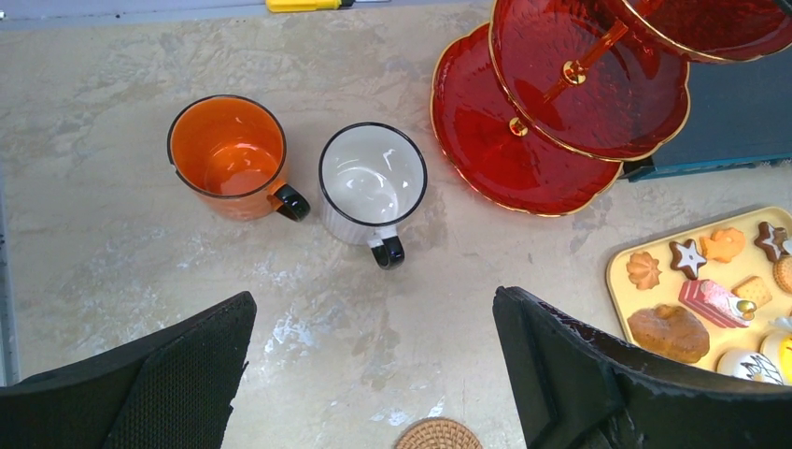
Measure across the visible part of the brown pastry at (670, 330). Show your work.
Actual size ≈ 8.6 cm
Endpoints: (632, 316), (709, 345)
Apparent size = √((709 - 632)² + (345 - 316)²) = 82 px
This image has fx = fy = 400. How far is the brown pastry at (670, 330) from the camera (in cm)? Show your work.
Depth = focal length · actual size / apparent size = 400 · 8.6 / 82 = 42.0 cm
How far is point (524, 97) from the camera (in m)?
0.34
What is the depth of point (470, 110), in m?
0.47
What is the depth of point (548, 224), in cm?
45.6
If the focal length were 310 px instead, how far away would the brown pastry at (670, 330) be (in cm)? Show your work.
Depth = focal length · actual size / apparent size = 310 · 8.6 / 82 = 32.5 cm
